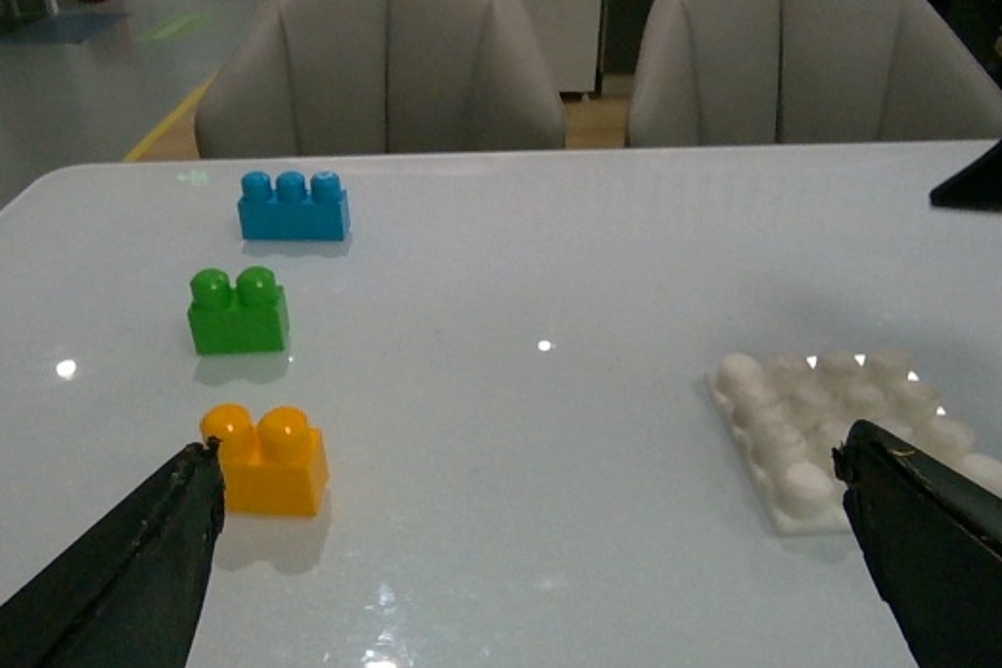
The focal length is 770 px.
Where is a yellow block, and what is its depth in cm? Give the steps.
Position in the image: (265, 462)
Opposite edges: (264, 414), (264, 515)
Size in pixels = 515 - 414 = 101 px
Real size: about 5.7 cm
Depth = focal length * real size / size in pixels = 770 * 5.7 / 101 = 43.5 cm
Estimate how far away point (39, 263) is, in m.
0.691
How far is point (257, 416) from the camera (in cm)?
49.3
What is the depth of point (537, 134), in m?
0.941
